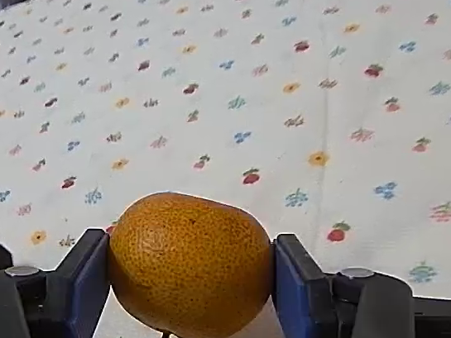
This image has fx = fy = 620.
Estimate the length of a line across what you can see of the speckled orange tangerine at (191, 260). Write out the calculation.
Real span ≈ 3.1 cm
Edge pixels: (173, 334), (206, 200)
Span in the image = √((206 − 173)² + (334 − 200)²) = 138 px
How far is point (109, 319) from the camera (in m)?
0.200
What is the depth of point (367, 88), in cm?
24.7
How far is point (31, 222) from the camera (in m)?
0.258
